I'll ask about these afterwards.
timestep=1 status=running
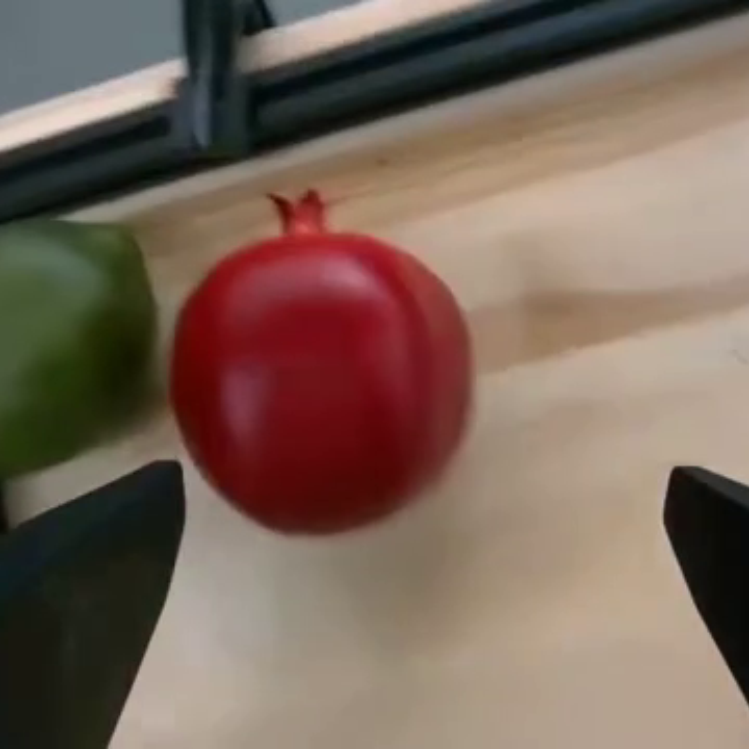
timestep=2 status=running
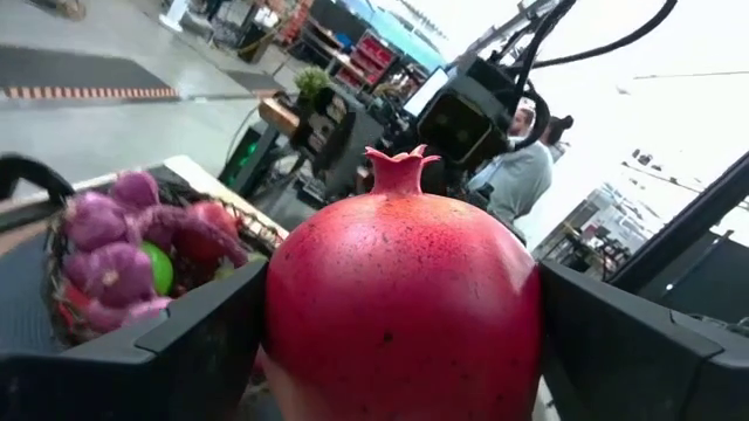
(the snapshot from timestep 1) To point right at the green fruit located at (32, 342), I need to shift 4.3 inches to the left and 0.0 inches up.
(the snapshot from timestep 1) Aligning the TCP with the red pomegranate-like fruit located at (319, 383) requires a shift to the left.
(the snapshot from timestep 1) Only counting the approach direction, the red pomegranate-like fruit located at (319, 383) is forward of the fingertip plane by 2.2 inches.
